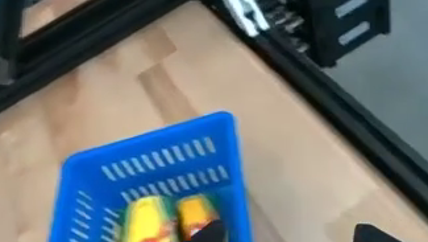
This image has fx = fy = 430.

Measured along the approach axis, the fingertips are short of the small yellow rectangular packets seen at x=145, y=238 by 119 mm.
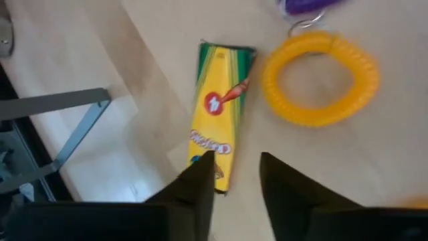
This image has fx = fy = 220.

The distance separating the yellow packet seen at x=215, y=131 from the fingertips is 45 mm.
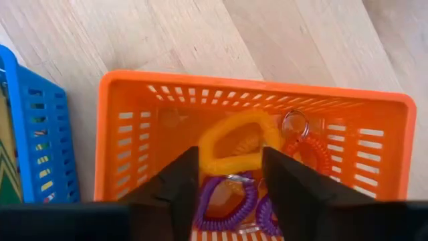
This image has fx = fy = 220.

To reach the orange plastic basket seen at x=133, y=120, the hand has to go left.
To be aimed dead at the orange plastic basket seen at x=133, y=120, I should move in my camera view up.
